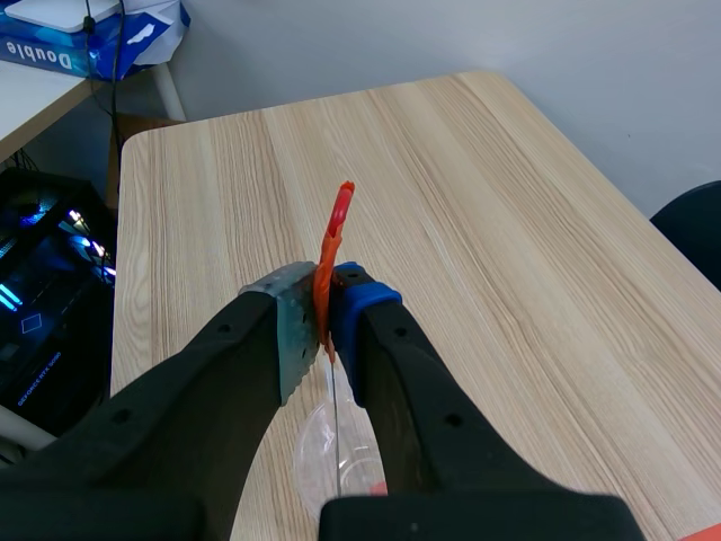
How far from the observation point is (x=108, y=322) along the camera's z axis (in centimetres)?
116.1

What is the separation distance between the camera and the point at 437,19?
0.68 meters

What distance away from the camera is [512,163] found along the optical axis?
0.58 meters

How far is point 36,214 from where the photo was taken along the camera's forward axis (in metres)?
0.88

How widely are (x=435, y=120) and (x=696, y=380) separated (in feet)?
1.47

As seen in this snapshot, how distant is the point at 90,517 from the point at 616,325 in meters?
0.47

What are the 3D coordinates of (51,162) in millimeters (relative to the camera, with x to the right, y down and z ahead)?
(-792, -265, 1090)

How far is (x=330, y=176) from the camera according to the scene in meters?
0.57

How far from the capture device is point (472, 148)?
59.8cm

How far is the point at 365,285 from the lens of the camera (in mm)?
112

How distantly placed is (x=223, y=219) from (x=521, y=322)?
35.1cm

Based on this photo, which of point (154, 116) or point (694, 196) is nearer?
point (694, 196)

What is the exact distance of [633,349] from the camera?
0.41m

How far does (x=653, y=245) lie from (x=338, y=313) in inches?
19.54

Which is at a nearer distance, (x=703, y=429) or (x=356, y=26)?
(x=703, y=429)

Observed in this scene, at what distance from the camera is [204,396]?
0.07 meters

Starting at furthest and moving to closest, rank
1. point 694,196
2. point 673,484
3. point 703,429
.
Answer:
point 694,196 > point 703,429 > point 673,484

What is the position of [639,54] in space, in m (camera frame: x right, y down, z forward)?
(0.400, -0.314, 0.639)

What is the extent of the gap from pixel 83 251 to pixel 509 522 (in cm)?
131.3

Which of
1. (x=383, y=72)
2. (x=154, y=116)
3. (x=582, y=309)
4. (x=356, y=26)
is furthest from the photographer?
(x=154, y=116)

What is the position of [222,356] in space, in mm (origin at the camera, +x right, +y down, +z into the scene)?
(-26, 16, 80)

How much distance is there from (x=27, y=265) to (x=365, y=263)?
102.8 centimetres

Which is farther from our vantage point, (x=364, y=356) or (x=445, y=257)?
(x=445, y=257)
